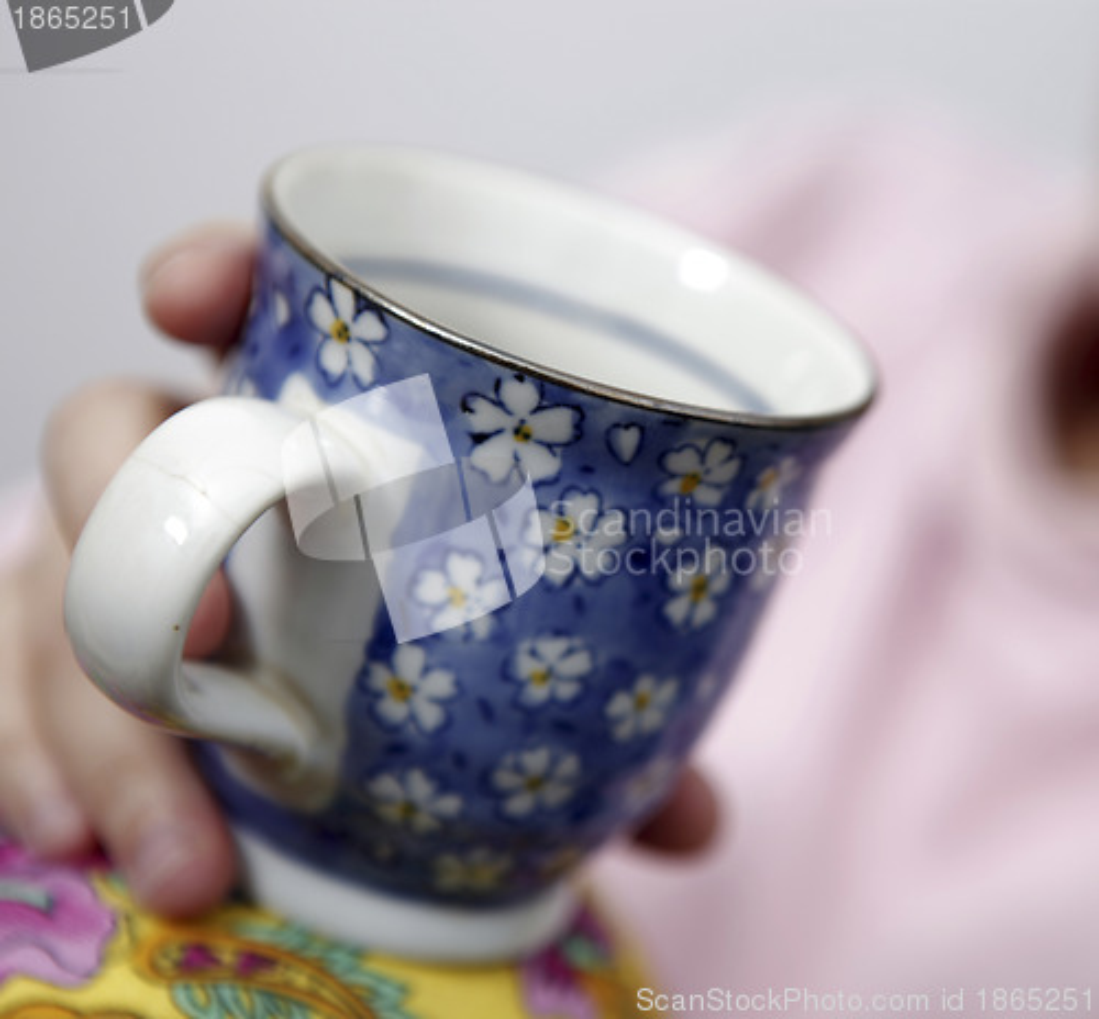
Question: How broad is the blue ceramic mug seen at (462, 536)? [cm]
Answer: Around 8 centimeters across.

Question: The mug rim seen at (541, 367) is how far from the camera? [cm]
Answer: Looks like 25 centimeters.

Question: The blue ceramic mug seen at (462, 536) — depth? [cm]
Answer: Roughly 25 centimeters.

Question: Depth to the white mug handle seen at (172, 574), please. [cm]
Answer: Depth: 23 centimeters.

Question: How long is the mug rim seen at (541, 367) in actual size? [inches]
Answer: Roughly 3 inches.

